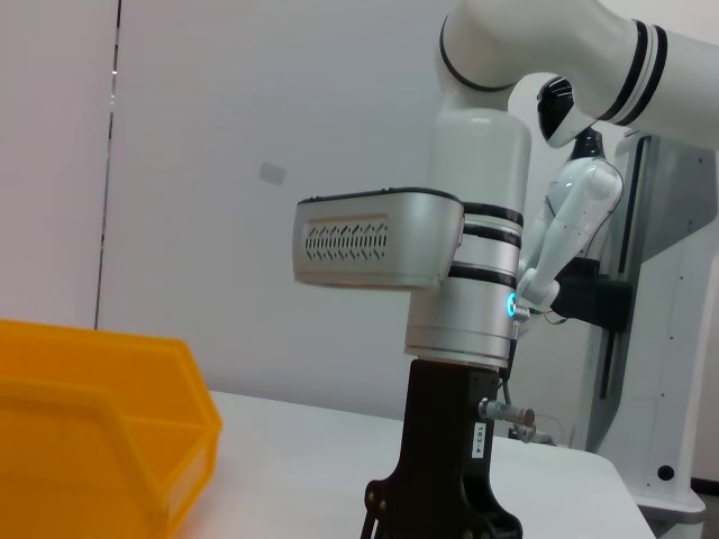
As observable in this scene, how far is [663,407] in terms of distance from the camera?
190.6 centimetres

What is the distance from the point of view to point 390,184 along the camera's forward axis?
791 mm

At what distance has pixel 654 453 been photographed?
1.926 meters

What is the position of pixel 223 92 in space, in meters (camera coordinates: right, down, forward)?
(-0.150, -0.209, 0.798)

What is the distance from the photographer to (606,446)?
1.941m

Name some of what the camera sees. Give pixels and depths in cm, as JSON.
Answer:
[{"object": "yellow bin", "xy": [101, 428], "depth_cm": 37.6}]

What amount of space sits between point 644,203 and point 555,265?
31.7 cm

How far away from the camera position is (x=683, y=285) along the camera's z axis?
1857mm

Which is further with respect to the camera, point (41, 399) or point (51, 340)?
point (51, 340)

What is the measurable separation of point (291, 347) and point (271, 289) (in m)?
0.074

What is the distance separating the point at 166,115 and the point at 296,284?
250 mm

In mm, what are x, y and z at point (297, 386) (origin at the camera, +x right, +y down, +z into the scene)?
(-66, 137, 820)

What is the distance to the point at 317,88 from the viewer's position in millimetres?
786

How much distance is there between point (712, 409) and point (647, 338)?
1.086 metres

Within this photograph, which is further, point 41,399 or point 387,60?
point 387,60

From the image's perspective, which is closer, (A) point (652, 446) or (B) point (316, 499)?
(B) point (316, 499)

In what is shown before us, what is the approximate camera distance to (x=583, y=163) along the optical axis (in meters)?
1.870

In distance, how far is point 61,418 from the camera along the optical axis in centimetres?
37.7
